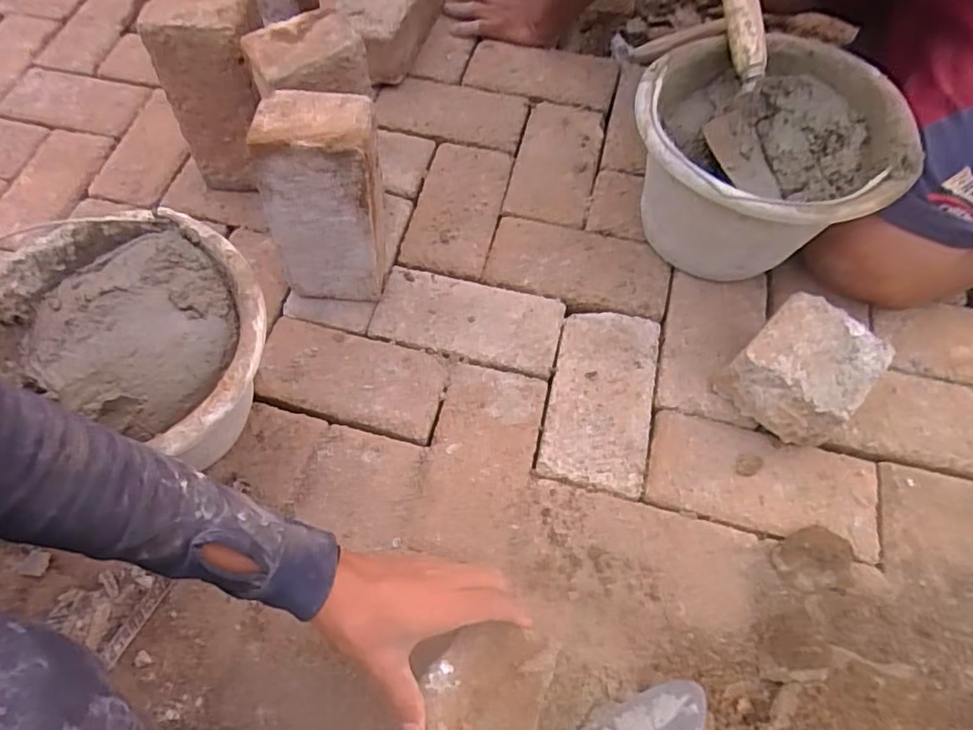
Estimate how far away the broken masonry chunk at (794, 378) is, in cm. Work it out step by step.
Edge pixels: (853, 315), (757, 426)
Actual size ≈ 14.2 cm
Apparent size = √((853 - 757)² + (426 - 315)²) = 147 px
Focal length ≈ 610 px
Depth = focal length · actual size / apparent size = 610 · 14.2 / 147 = 58.9 cm
